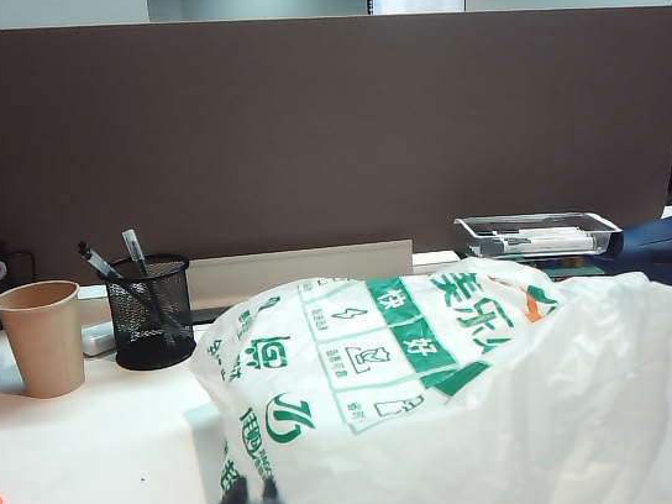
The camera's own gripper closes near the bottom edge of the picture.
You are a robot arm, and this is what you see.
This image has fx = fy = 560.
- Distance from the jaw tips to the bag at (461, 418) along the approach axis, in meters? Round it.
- Something like 0.10m.
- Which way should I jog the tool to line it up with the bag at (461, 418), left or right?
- Right, no doubt.
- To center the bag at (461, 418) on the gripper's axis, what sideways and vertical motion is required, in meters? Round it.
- Go 0.07m to the right and 0.07m down.
